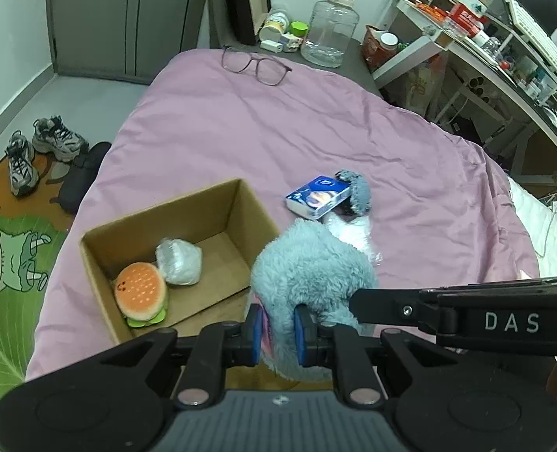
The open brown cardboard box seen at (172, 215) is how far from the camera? 25.0 cm
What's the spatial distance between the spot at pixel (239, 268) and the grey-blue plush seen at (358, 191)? 18.3 cm
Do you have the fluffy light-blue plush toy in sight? yes
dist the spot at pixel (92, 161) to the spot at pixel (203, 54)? 53.0 cm
